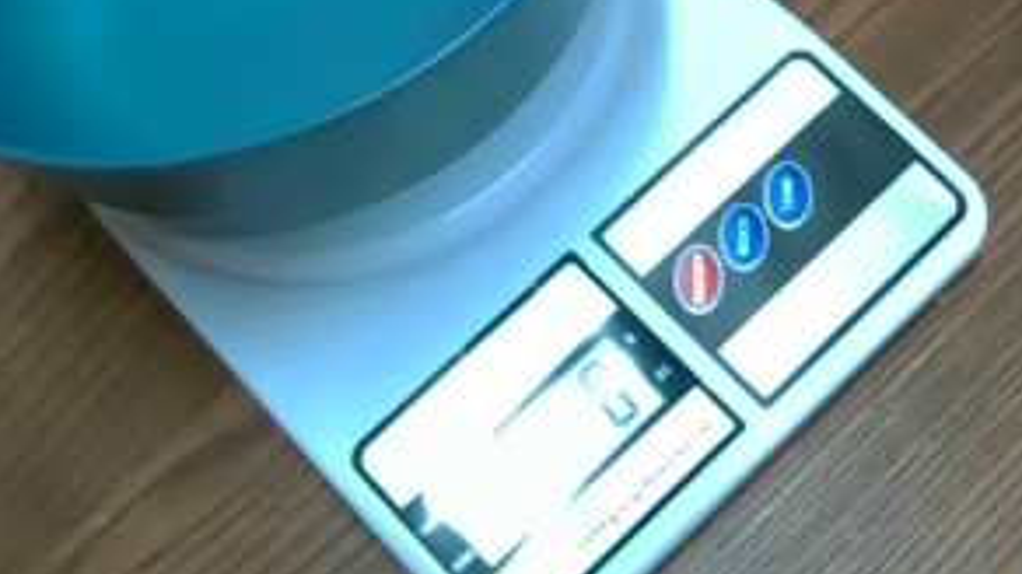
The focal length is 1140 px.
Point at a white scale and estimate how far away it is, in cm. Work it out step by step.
Pixel: (540, 348)
Edge pixels: (308, 458), (795, 21)
Apparent size = √((795 - 308)² + (458 - 21)²) = 654 px
Actual size ≈ 15.1 cm
Distance from the camera = focal length × actual size / apparent size = 1140 × 15.1 / 654 = 26.3 cm
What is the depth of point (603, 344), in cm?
25.2
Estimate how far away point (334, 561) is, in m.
0.263
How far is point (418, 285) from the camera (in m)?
0.257
